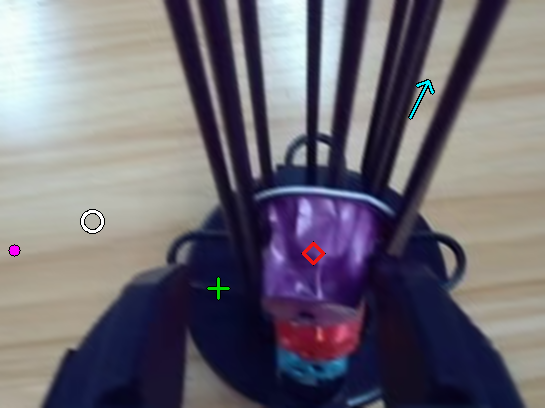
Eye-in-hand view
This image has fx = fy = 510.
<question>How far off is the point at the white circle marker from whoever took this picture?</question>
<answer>23.8 cm.</answer>
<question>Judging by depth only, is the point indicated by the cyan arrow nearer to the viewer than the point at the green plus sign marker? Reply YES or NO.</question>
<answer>NO.</answer>
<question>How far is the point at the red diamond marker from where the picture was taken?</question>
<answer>10.7 cm.</answer>
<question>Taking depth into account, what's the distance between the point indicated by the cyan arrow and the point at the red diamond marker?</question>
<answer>18.9 cm.</answer>
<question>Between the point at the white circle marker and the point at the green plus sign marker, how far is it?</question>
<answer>7.2 cm.</answer>
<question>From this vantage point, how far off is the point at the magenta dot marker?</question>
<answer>23.2 cm.</answer>
